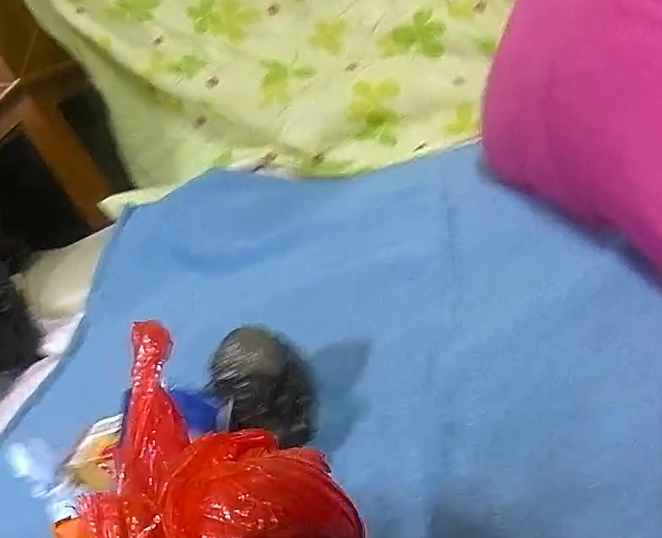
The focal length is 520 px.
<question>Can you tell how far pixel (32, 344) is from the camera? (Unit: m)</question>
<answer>0.728m</answer>
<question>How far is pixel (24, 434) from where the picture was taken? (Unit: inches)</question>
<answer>19.0in</answer>
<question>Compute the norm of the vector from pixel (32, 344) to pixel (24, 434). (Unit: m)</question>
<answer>0.288m</answer>
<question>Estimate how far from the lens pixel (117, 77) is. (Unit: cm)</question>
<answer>103.3cm</answer>
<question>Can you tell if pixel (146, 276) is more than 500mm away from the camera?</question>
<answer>Yes</answer>
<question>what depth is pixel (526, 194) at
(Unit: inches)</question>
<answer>17.4in</answer>
